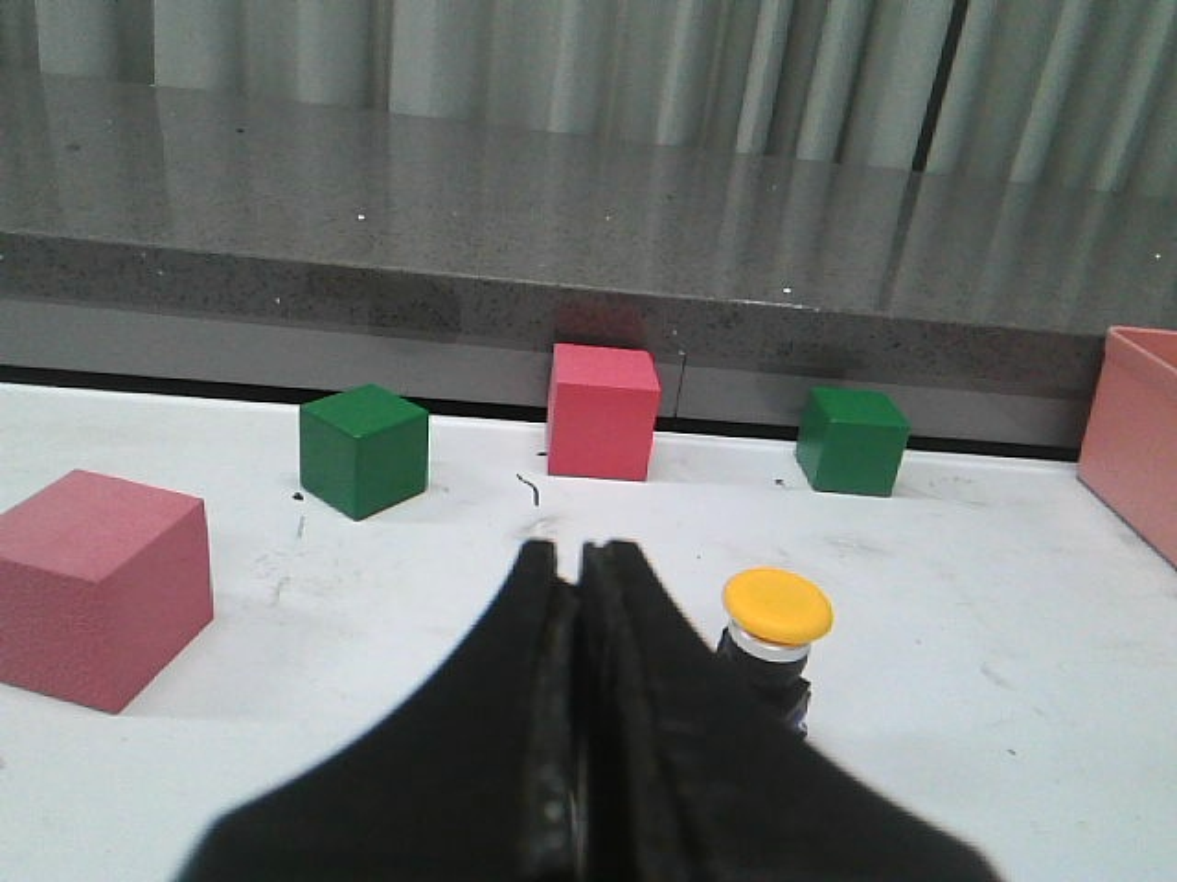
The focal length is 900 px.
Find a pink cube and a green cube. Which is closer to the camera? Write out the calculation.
Pink cube: at (103, 555), depth ≈ 32.0 cm
Green cube: at (361, 436), depth ≈ 44.1 cm
Depths: 32.0 < 44.1
Answer: pink cube
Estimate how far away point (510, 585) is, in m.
0.106
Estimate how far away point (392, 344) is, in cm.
56.3
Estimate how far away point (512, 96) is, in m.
1.130
